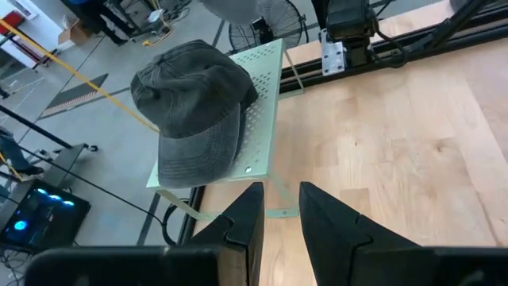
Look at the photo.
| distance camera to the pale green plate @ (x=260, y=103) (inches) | 17 |
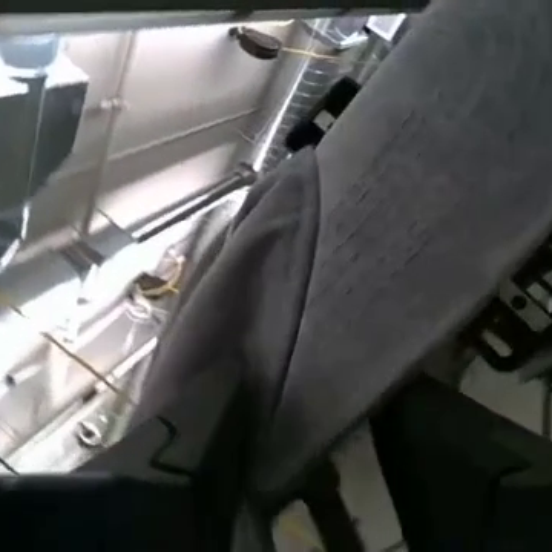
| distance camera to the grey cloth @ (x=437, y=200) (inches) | 4 |
